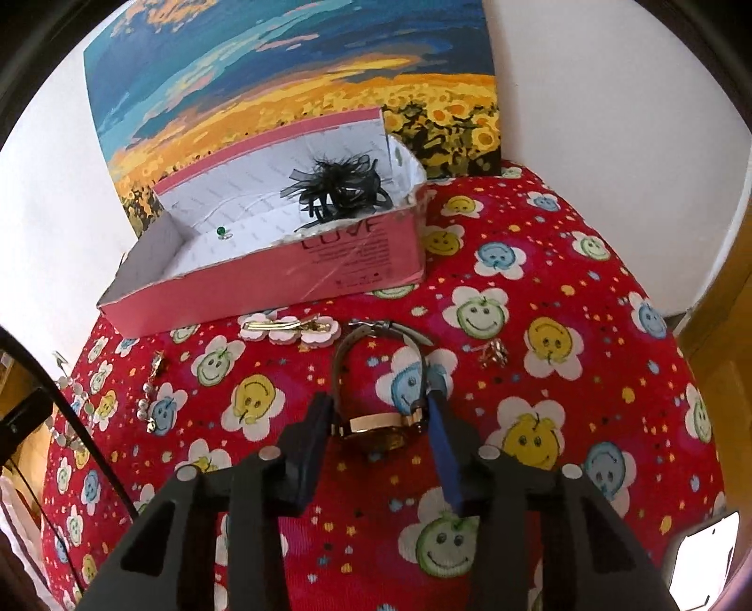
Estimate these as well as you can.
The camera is 4.8 inches above the table.
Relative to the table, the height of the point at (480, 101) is 3.2 inches.
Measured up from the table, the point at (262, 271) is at 1.4 inches.
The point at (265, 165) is 2.1 inches above the table.
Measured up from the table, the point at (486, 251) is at 0.0 inches.
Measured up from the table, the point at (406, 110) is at 3.0 inches.
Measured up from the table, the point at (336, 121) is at 3.1 inches.
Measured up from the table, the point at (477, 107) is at 3.0 inches.
